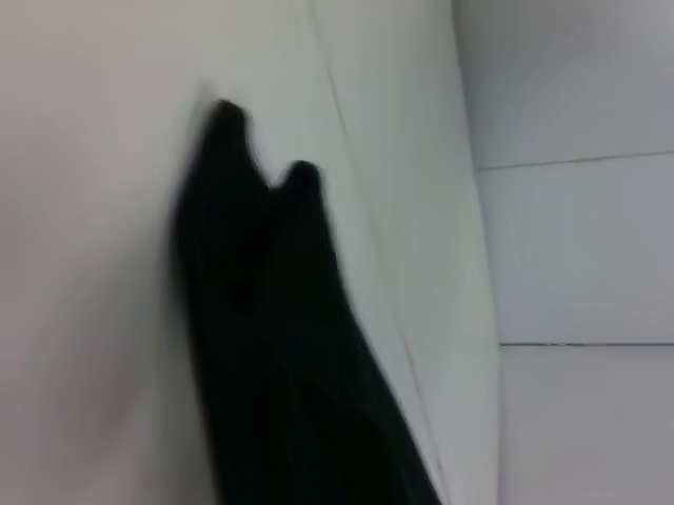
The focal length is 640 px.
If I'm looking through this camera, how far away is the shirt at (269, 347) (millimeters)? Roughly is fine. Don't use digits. Two hundred thirty-one millimetres
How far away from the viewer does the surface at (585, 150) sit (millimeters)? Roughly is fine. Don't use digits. One thousand twelve millimetres
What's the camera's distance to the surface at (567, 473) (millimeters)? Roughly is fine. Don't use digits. One thousand fifty-eight millimetres
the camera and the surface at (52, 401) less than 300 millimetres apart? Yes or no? Yes
